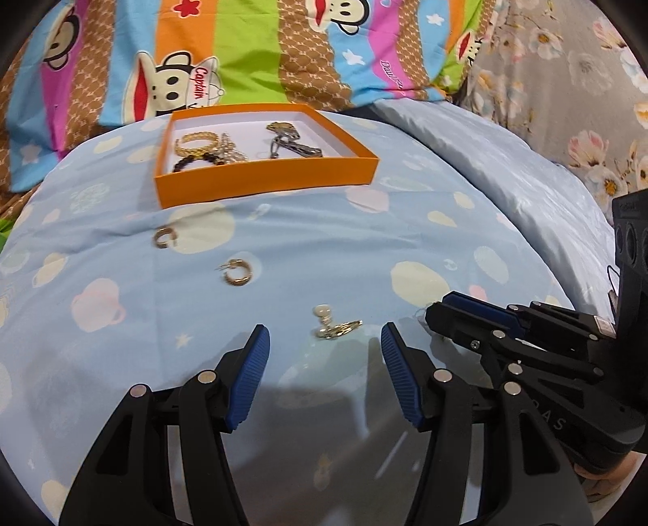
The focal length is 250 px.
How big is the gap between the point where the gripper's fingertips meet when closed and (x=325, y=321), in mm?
10

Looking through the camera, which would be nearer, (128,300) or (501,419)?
(501,419)

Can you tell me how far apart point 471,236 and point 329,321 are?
0.627ft

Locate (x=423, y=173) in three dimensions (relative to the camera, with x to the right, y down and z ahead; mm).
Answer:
(138, -124, 312)

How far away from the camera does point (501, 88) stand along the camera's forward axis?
2.322 ft

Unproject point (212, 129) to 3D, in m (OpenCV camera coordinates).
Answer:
(-0.154, -0.185, 0.287)

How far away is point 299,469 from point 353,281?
4.63 inches

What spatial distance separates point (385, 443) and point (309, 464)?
39 millimetres

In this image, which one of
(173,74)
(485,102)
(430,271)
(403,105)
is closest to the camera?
(430,271)

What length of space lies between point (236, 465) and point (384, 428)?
7.5cm

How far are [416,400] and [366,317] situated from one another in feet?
0.263

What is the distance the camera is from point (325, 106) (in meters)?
0.474

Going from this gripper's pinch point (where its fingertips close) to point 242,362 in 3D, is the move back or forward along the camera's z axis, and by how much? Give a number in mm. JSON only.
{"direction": "back", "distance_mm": 45}

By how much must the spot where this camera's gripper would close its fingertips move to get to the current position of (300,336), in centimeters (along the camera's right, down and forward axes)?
(-1.2, 0.5, 0.1)

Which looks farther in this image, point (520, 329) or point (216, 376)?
point (520, 329)

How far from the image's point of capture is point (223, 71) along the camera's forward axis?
1.216 feet

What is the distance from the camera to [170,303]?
126mm

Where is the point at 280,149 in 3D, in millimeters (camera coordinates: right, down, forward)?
(-52, -136, 274)

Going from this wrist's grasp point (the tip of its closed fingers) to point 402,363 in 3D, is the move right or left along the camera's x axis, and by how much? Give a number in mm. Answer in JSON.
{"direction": "right", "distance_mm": 31}

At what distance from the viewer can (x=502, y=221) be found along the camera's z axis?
0.285 metres

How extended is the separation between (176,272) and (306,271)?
8.6 centimetres

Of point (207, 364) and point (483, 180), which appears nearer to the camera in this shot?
point (207, 364)

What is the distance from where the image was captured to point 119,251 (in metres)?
0.137

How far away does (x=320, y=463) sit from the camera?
89 millimetres

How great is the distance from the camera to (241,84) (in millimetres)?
408

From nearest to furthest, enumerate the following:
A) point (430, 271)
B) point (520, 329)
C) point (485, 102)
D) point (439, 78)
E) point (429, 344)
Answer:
point (520, 329), point (429, 344), point (430, 271), point (439, 78), point (485, 102)

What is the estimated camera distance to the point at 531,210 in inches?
10.86
